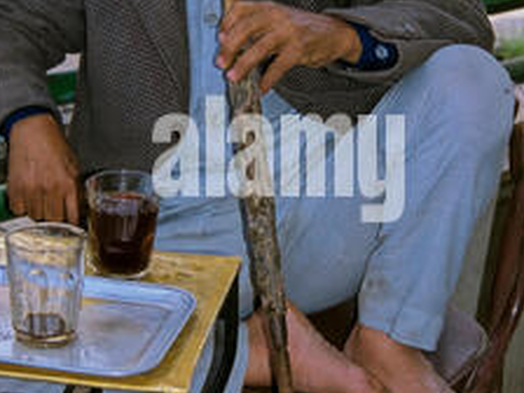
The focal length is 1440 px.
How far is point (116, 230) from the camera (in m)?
1.96
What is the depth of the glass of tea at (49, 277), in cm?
179.9
